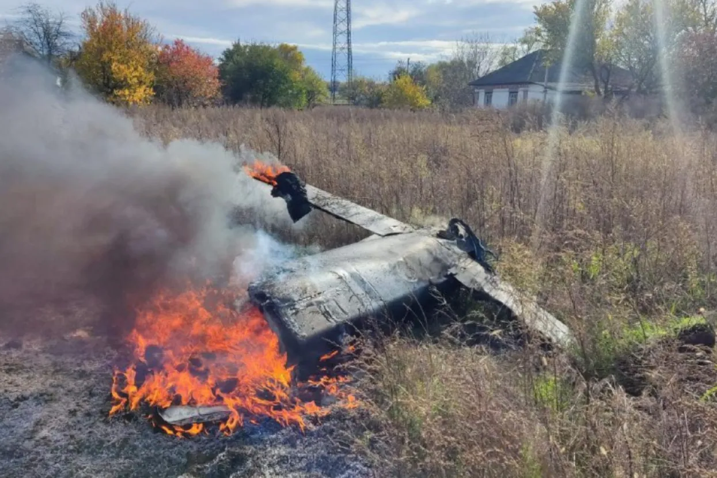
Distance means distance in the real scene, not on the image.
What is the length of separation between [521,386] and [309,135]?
834cm

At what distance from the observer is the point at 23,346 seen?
4281mm

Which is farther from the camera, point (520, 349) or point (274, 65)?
point (274, 65)

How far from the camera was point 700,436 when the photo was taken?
2.44 metres

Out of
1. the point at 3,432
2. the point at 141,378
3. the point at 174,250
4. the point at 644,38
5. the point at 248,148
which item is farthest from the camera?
the point at 644,38

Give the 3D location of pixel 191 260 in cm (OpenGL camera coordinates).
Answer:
(-178, -23, -519)

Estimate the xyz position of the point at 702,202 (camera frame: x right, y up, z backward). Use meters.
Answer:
(3.76, 0.40, -5.32)

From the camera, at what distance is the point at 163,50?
27375mm

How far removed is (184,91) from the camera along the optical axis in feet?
84.0

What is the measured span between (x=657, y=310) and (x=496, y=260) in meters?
1.47

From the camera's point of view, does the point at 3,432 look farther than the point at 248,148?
No

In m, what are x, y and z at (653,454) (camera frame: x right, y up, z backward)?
(1.52, -1.11, -2.51)

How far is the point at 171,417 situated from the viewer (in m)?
3.30

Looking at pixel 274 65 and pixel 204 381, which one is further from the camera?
pixel 274 65

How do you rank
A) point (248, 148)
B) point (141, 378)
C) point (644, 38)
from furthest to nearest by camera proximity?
point (644, 38), point (248, 148), point (141, 378)

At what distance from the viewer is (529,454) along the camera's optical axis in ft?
8.03

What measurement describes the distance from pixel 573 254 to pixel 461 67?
4908cm

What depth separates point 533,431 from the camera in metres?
2.57

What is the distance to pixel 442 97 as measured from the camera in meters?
41.6

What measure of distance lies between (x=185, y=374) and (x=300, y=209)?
200 centimetres

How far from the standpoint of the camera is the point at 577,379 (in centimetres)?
323

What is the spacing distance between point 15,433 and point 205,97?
24631 millimetres

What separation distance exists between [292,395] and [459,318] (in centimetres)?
159
